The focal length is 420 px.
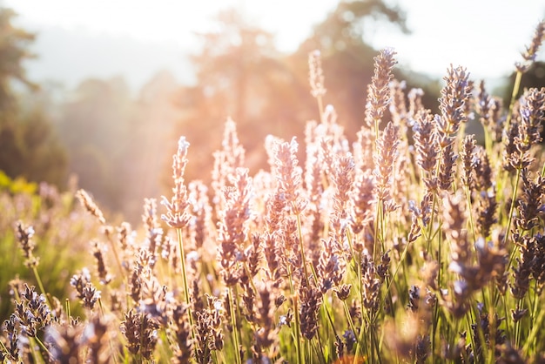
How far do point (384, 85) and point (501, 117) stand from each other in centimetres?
166

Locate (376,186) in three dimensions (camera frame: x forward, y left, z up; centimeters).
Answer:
(139, -34, -2)

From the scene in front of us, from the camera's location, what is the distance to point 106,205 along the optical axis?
38281mm

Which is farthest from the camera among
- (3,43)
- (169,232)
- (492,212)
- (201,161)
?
(3,43)

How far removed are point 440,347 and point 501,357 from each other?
1.09 feet

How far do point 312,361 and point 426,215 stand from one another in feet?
2.03

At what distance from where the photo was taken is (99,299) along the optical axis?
1672mm

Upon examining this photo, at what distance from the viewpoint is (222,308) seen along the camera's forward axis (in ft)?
4.83

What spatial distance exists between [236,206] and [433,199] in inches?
27.1

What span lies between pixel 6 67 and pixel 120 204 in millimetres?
16336

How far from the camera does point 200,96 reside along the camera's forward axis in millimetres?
28656

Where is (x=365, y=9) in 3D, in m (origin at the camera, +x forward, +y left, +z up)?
(24.91, -5.44, 10.14)

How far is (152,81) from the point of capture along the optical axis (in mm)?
66188

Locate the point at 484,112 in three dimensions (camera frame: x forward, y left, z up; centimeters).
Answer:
(239, -120, 39)

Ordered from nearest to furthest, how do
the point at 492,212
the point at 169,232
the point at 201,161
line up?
the point at 492,212
the point at 169,232
the point at 201,161

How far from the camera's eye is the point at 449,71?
1.47 meters

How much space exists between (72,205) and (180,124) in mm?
16675

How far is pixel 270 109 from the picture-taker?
2534 centimetres

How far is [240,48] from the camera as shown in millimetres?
28547

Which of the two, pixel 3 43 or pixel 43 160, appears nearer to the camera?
pixel 43 160

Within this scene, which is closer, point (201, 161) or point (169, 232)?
point (169, 232)

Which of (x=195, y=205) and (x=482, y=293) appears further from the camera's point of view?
(x=195, y=205)

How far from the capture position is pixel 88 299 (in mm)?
1365
